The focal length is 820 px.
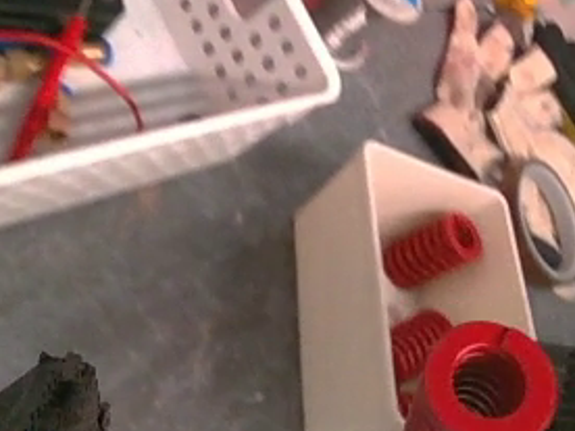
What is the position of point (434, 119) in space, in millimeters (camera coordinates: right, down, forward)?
(106, -69, 579)

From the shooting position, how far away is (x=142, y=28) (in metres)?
0.456

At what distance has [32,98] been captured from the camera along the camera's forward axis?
0.394 meters

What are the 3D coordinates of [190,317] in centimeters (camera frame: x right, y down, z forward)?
(-4.6, 4.8, 39.7)

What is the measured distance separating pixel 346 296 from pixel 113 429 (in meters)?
0.123

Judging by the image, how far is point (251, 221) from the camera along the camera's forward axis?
1.466 feet

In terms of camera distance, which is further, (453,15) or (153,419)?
(453,15)

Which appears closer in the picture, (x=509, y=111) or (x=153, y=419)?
(x=153, y=419)

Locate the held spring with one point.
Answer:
(480, 396)

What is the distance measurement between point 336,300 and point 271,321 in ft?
0.129

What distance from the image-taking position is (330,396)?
0.391 m

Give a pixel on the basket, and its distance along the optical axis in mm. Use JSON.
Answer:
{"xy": [263, 34], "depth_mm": 417}

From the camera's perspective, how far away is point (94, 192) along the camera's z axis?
372mm

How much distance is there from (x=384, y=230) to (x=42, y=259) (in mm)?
204

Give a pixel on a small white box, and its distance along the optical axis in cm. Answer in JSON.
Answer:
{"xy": [344, 305], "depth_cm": 39.8}

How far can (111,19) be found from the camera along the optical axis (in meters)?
0.409

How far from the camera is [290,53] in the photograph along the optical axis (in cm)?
40.9

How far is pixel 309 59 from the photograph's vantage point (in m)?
0.403

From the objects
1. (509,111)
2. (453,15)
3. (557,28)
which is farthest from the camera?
(557,28)

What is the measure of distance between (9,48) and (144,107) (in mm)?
75
